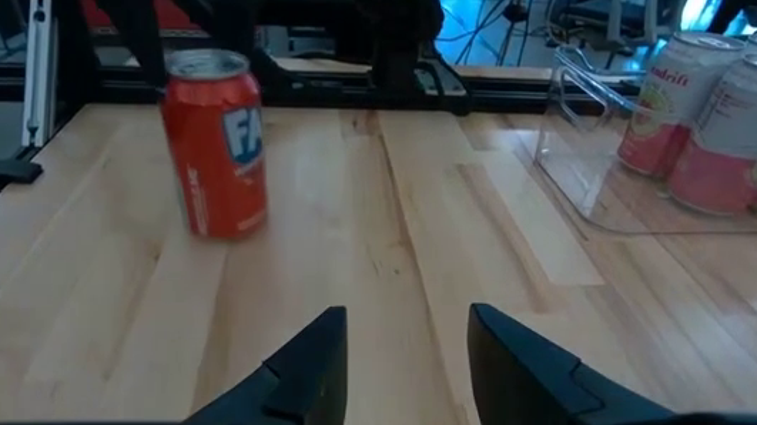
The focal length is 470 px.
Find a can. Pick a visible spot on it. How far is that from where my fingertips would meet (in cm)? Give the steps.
Where the fingertips would meet: pixel (399, 325), depth ~ 10.9 cm
Can: pixel (211, 104), depth ~ 28.0 cm
Ahead = object depth - fingertip depth = 28.0 - 10.9 = 17.1 cm
Right of the fingertips ~ -9.7 cm
Down from the fingertips ~ -10.4 cm
Straight-line distance = sqrt(ahead**2 + right**2 + down**2) = sqrt(17.1**2 + (-9.7)**2 + (-10.4)**2) = 22.2 cm
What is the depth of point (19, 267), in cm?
31.6
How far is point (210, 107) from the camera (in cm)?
28.1
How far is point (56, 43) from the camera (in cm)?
46.7
